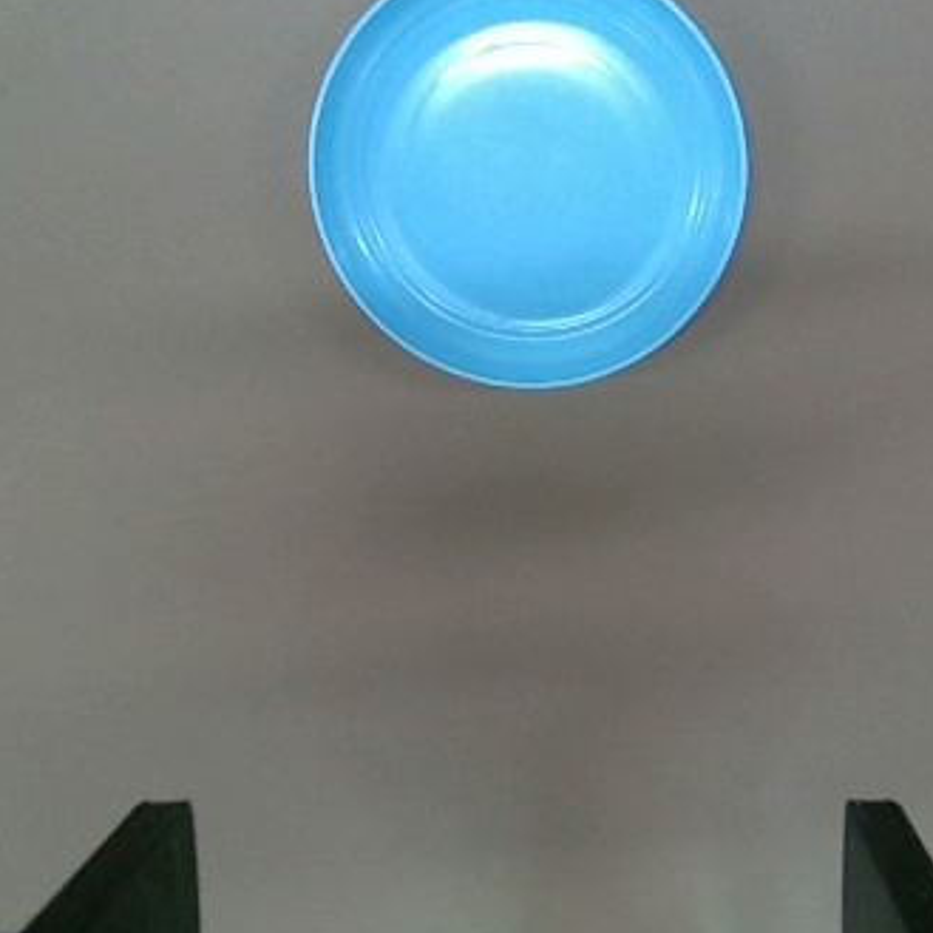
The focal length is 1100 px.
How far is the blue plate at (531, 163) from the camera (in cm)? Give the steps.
Physical span: about 19.8 cm
Opposite edges: (307, 167), (750, 167)
Apparent span = 750 - 307 = 443 px
Depth = focal length * physical span / apparent span = 1100 * 19.8 / 443 = 49.2 cm
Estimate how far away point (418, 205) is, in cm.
51.5
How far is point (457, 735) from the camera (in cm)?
61.3
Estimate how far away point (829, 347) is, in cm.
54.8
